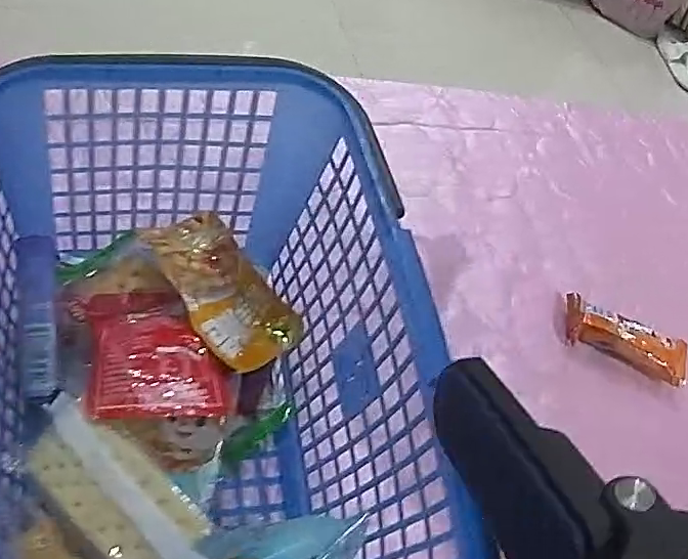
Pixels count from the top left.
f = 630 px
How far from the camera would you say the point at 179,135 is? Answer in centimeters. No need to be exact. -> 29
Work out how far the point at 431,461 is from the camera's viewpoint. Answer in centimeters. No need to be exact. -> 21
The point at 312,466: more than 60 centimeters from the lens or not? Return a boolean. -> False
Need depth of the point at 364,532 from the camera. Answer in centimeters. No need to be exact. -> 24
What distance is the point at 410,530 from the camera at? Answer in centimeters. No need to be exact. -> 22
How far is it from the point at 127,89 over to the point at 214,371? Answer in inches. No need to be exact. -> 5
